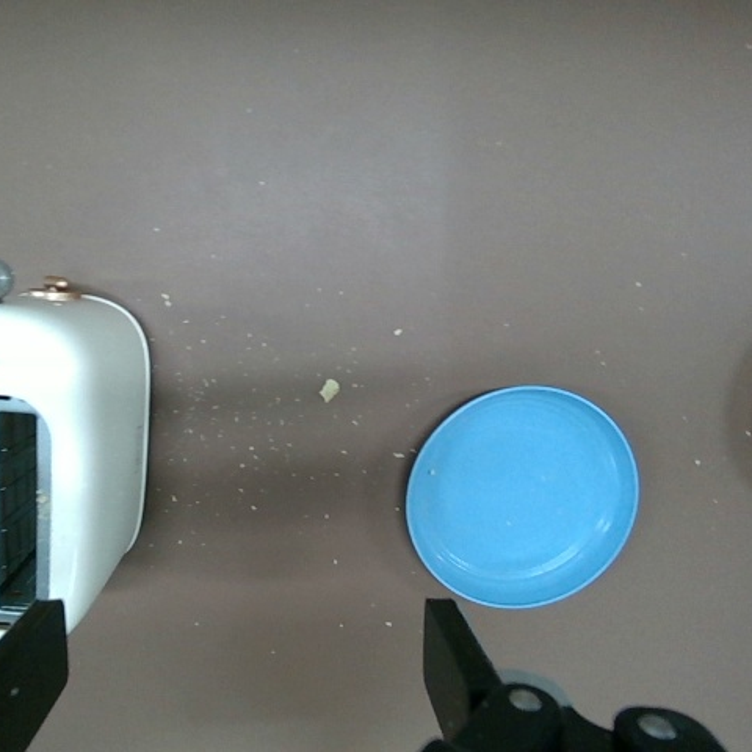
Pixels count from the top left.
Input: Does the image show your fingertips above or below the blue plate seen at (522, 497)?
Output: Below.
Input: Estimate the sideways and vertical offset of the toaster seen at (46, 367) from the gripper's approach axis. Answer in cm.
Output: Left by 12.9 centimeters, up by 5.4 centimeters.
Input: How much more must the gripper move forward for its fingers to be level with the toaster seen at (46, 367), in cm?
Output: 19.3 centimeters.
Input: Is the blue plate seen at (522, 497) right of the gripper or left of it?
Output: Right.
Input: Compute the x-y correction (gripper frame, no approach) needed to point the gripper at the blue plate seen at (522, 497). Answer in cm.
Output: Right by 21.8 centimeters, down by 7.1 centimeters.
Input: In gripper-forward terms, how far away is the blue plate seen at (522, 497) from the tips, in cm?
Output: 36.3 centimeters.
